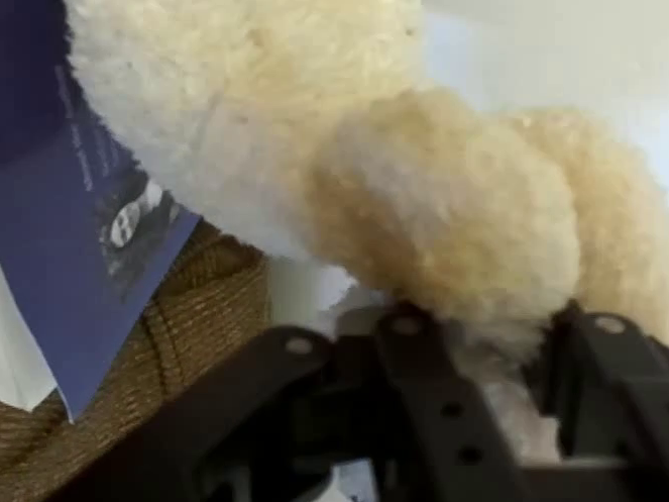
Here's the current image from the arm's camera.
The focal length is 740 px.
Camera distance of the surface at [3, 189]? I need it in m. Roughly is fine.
It's 0.19 m away.

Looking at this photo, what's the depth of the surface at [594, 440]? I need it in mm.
It's about 113 mm away.

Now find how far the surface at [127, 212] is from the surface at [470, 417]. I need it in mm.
Straight line: 174 mm.

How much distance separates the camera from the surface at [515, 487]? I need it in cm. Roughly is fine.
The camera is 8 cm from the surface at [515, 487].

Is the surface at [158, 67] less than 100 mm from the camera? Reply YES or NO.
NO

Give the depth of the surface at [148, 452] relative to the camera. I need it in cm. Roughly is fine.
I'd estimate 10 cm.

